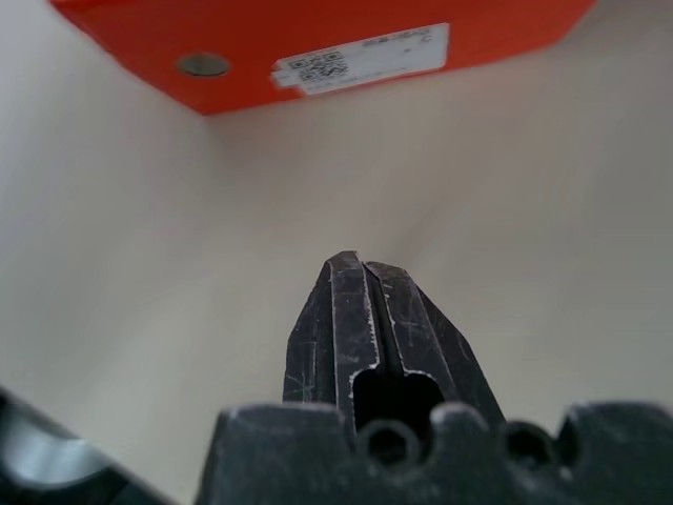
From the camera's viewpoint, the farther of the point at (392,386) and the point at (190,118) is the point at (190,118).
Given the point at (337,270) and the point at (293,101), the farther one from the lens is the point at (293,101).
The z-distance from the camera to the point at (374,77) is 0.167 m.
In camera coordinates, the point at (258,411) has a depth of 0.047 m.
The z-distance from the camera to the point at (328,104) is 0.177 m.
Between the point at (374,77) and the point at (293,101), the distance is 0.037 m.
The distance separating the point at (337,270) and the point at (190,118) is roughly 0.146 m.
